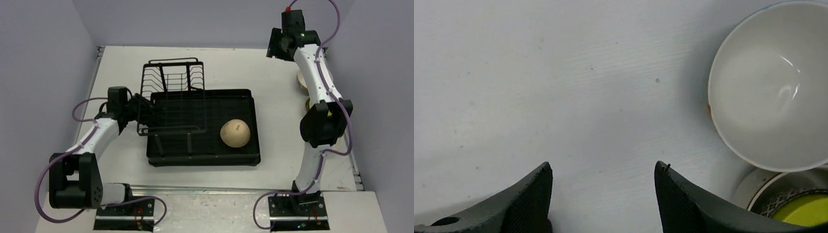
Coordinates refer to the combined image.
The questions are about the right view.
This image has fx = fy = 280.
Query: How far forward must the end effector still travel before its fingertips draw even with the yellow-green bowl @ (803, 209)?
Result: about 0.9 inches
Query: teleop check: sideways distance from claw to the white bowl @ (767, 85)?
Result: right 7.3 inches
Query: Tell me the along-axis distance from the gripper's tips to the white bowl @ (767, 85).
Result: about 6.3 inches
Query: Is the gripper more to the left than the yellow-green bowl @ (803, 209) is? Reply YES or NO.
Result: YES
